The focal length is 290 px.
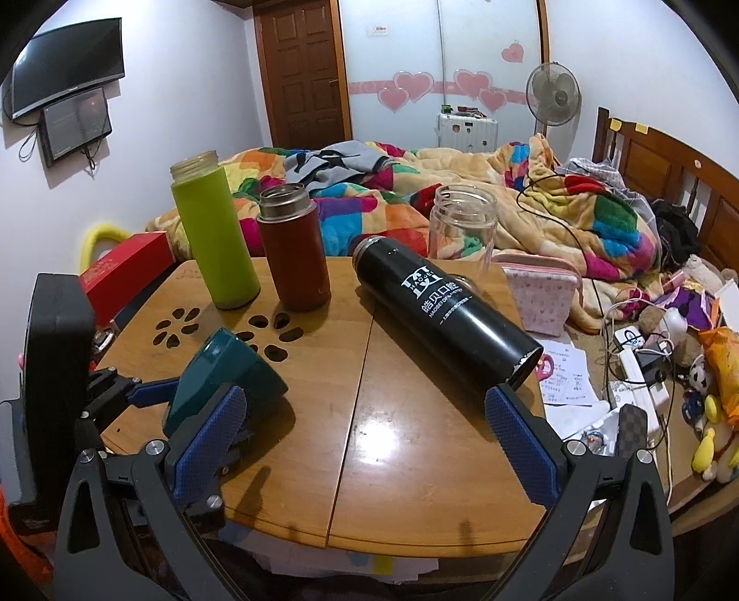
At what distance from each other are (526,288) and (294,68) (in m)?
2.85

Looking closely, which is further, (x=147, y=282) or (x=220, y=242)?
(x=147, y=282)

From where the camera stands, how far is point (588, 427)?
297mm

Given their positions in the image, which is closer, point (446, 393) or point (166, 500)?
point (166, 500)

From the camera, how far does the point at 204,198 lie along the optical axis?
237mm

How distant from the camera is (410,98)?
165.9 cm

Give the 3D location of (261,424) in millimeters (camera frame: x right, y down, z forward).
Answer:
(-82, 95, 207)

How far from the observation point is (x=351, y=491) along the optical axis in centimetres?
16.6

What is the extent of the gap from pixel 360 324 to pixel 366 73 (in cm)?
213.9

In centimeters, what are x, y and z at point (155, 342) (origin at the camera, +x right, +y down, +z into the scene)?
(-26.2, 4.5, 29.0)

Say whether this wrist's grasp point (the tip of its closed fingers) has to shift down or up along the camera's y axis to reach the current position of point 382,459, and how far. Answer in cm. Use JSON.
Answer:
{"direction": "down", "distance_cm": 7.3}

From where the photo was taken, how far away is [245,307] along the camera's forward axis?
325 millimetres

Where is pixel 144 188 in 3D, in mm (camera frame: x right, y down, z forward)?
(-1255, -678, 1175)

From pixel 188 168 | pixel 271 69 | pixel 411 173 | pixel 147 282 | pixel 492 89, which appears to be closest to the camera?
pixel 188 168

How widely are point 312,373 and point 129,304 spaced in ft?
1.82

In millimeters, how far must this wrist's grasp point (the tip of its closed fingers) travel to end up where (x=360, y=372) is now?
116

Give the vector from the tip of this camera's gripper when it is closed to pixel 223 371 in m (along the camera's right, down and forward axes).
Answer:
(-0.089, 0.004, 0.033)

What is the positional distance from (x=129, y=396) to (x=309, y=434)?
14.0cm

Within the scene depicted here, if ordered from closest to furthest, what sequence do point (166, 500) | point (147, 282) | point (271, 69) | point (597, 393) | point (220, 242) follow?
point (166, 500) → point (220, 242) → point (597, 393) → point (147, 282) → point (271, 69)

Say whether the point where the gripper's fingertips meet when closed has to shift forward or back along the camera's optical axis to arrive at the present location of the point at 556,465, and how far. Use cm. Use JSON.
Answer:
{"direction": "back", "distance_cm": 7.1}

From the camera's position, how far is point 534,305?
0.45m

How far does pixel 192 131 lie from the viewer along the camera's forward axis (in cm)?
146.9

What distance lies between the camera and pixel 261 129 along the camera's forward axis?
7.885 ft

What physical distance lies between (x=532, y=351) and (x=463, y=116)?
5.696 feet

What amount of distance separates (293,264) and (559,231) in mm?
640

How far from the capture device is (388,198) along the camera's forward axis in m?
0.61
